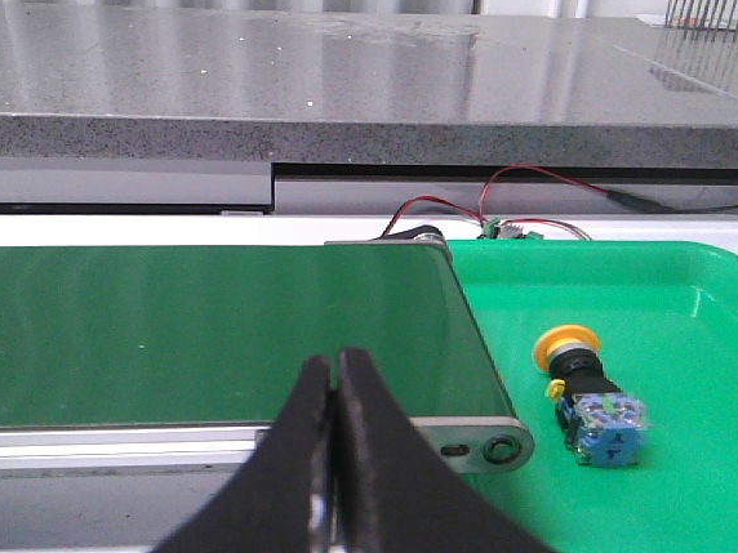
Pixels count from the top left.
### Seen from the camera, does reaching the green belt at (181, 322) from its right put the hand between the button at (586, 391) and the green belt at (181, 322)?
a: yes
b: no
a

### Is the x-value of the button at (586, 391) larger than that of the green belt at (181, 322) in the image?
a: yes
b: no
a

